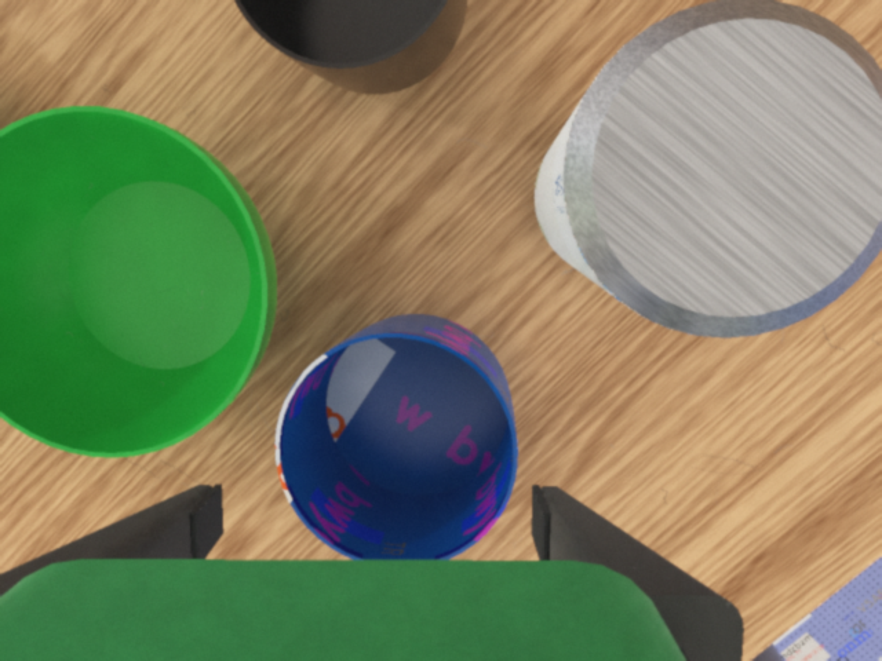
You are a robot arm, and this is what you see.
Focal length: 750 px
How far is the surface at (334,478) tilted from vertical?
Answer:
2°
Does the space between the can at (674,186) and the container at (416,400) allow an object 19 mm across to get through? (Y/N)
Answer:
Y
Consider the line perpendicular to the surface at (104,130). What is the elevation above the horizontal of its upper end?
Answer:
18°
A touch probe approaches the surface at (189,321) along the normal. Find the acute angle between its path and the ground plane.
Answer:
90°
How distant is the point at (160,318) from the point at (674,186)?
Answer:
195 mm
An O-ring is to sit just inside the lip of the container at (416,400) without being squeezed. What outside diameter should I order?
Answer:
66 mm
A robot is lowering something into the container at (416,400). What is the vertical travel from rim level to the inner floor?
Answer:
51 mm
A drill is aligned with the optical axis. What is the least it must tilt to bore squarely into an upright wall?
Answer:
80°
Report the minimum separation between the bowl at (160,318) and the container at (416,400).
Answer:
13 mm
